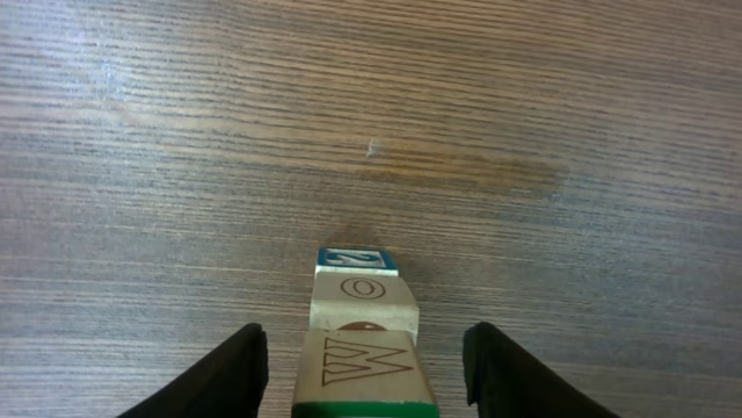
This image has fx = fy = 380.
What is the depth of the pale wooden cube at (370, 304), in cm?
10.4
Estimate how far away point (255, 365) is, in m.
0.086
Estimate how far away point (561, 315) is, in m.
0.174
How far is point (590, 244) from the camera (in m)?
0.170
